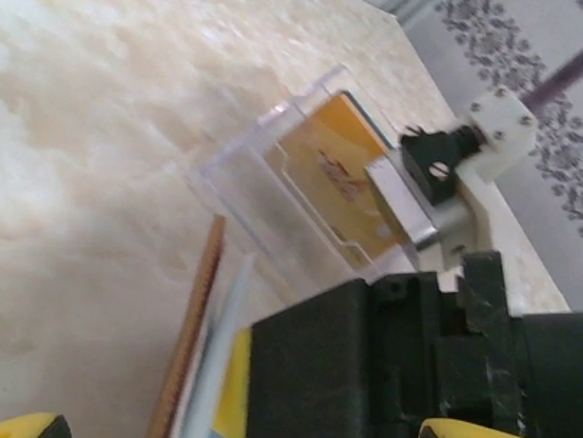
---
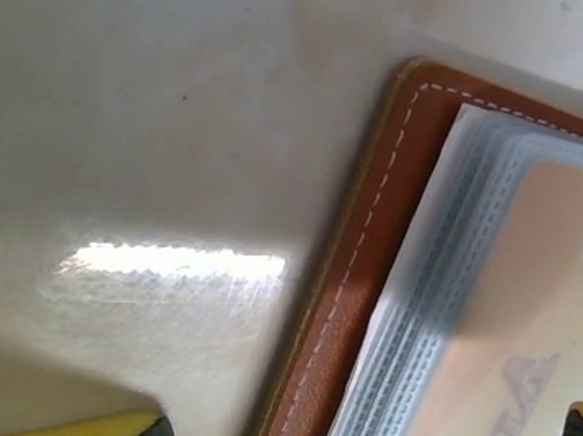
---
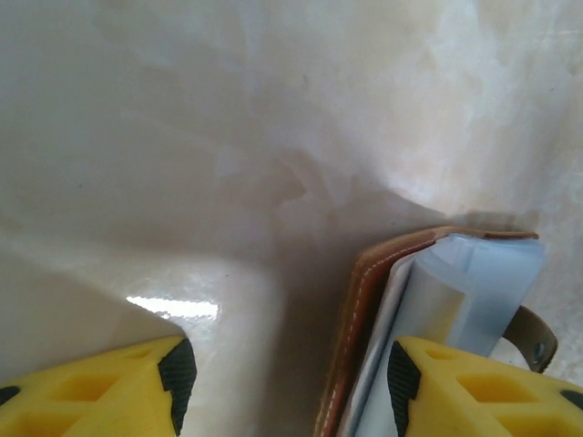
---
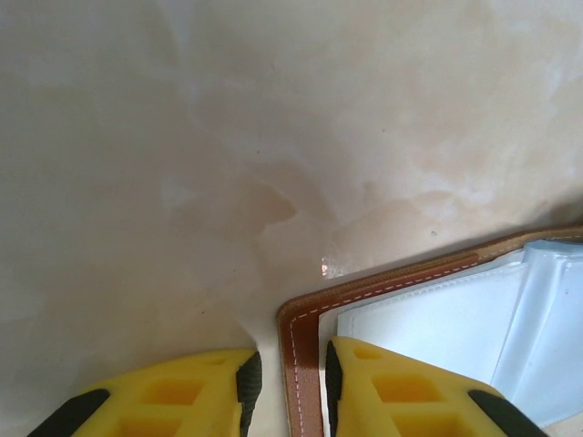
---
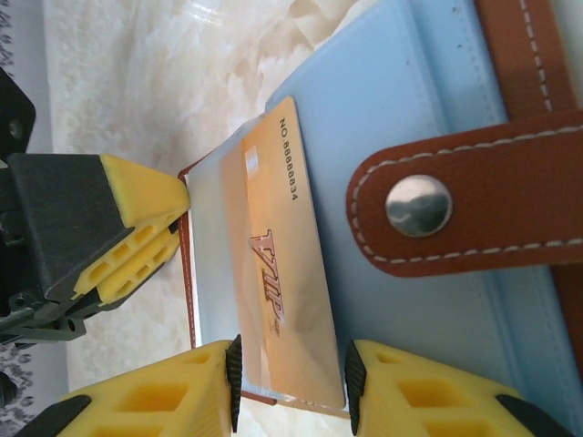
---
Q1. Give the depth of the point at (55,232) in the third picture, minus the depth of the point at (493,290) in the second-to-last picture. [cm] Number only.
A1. -4.2

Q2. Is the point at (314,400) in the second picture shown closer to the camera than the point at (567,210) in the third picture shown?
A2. yes

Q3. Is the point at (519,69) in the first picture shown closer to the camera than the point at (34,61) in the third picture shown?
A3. no

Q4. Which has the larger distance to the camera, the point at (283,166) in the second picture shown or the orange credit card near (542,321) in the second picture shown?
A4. orange credit card near (542,321) in the second picture shown

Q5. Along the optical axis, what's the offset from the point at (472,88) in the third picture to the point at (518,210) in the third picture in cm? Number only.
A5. 5.3

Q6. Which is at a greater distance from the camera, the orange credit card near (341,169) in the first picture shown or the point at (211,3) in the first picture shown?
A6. point at (211,3) in the first picture shown

